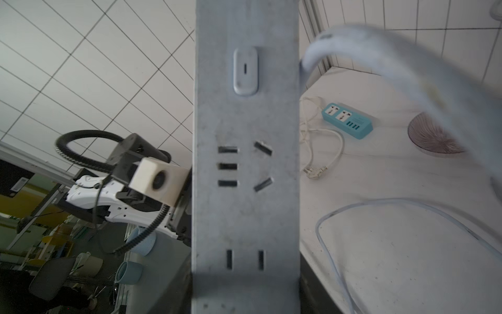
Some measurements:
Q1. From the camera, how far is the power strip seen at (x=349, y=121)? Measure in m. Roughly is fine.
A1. It's about 0.51 m away.

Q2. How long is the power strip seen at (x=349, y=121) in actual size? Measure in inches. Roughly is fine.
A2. Best guess, 6 in.

